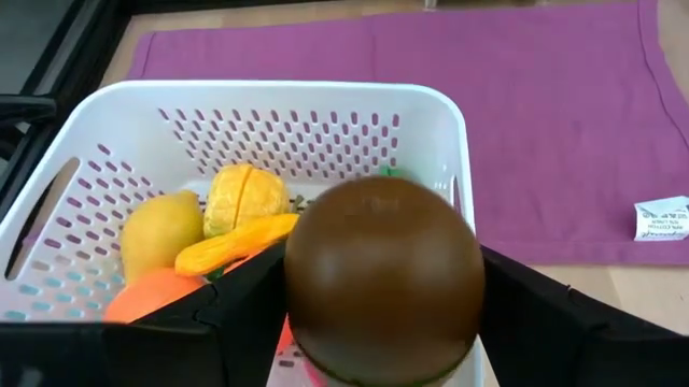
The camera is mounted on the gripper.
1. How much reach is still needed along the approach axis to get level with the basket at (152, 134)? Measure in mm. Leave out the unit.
109
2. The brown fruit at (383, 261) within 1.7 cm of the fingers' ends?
Nope
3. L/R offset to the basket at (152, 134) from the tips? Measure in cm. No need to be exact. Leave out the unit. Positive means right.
-13
